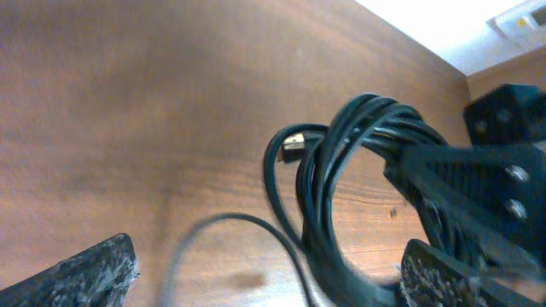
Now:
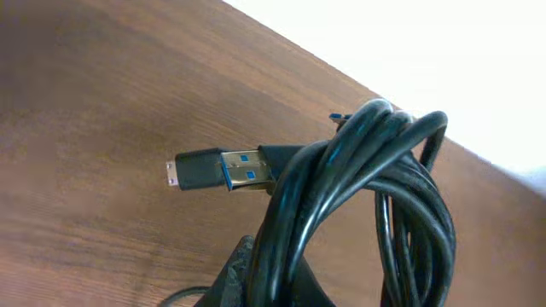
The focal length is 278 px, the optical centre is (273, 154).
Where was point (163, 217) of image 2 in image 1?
[17, 109]
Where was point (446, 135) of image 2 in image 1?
[369, 7]
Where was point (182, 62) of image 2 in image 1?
out of view
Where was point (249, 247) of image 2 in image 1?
on the gripper
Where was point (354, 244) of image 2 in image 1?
[273, 121]
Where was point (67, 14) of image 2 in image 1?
out of view
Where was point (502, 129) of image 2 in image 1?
out of view
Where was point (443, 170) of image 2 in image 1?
[365, 44]
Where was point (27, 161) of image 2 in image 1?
out of view
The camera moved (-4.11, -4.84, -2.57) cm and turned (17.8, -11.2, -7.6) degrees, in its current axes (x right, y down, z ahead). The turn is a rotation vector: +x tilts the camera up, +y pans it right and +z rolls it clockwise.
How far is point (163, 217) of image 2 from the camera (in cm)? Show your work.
Same point in image 1: (17, 109)
Lens distortion: small
With the camera's turn undone = (17, 109) rotated by (-17.8, 11.2, 7.6) degrees = (107, 171)
Disparity in x = 107 - 163 = -56 px
Pixels from centre = 107 - 273 = -166 px
Depth = (focal length * move right - pixels from centre * move ahead) / disparity = (278 * (-4.11) - (-166) * (-2.57)) / (-56) = (-1142.58 - 426.62) / (-56) = -1569.2 / (-56) = 28.0 cm
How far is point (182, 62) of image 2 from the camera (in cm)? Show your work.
Same point in image 1: out of view, so can't triangulate
Depth by eye: about 36.6 cm
